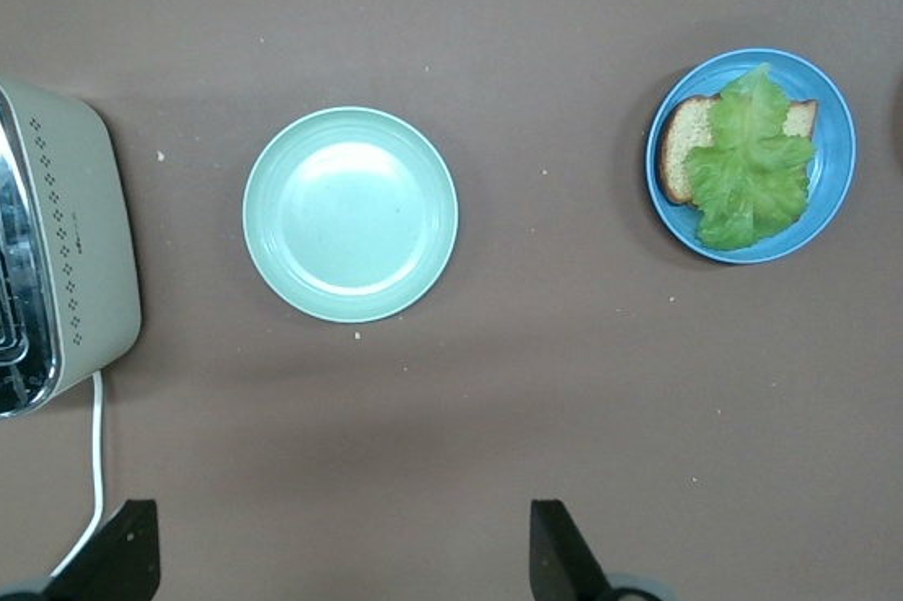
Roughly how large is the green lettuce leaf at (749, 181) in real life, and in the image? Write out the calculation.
Actual size ≈ 13.5 cm
Edges: (711, 108), (777, 232)
Apparent size = √((777 − 711)² + (232 − 108)²) = 140 px
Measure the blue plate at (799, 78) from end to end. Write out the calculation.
Actual size ≈ 20.1 cm
Edges: (750, 49), (750, 263)
Apparent size = 263 − 49 = 214 px
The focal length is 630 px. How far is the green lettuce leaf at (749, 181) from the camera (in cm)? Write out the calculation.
Depth = focal length × actual size / apparent size = 630 × 13.5 / 140 = 60.8 cm
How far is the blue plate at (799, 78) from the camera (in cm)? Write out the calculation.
Depth = focal length × actual size / apparent size = 630 × 20.1 / 214 = 59.2 cm
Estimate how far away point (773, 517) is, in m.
0.661
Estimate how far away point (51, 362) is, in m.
0.442
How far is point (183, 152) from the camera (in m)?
0.600
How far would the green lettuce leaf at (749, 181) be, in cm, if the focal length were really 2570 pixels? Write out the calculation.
Depth = focal length × actual size / apparent size = 2570 × 13.5 / 140 = 247.8 cm
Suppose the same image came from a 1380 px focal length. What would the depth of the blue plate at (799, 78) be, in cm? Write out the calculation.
Depth = focal length × actual size / apparent size = 1380 × 20.1 / 214 = 129.6 cm
